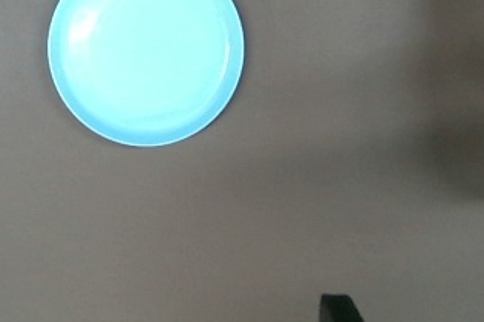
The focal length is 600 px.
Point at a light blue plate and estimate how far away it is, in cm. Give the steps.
Location: (147, 36)
Edges: (48, 48), (242, 48)
Size in pixels = 242 - 48 = 194 px
Actual size ~ 18.5 cm
Depth = focal length * actual size / size in pixels = 600 * 18.5 / 194 = 57.2 cm
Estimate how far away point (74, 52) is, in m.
0.569
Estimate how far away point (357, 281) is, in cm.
61.0
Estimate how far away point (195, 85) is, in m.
0.578
